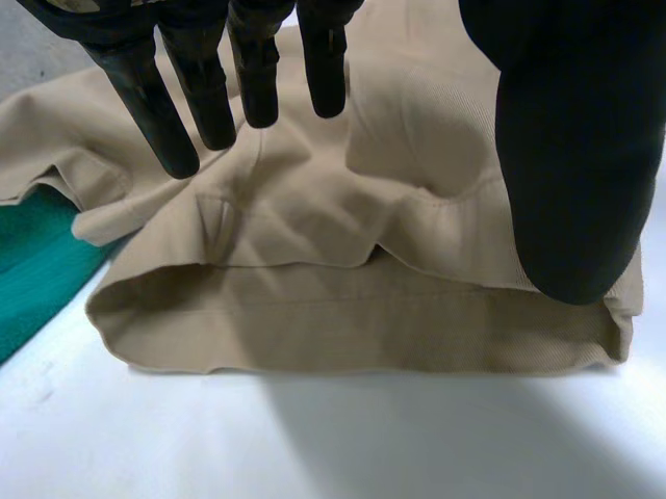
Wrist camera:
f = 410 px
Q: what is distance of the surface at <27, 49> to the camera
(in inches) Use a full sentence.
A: The distance between the camera and the surface at <27, 49> comes out to 23.1 inches.
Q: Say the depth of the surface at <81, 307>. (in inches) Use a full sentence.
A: Along the camera's viewing axis, the surface at <81, 307> is 10.2 inches out.
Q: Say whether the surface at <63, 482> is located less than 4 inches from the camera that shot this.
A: No.
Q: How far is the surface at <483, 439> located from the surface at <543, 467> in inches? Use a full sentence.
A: The real-world distance between the surface at <483, 439> and the surface at <543, 467> is approximately 1.0 inches.
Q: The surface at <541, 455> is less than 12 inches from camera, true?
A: Yes.
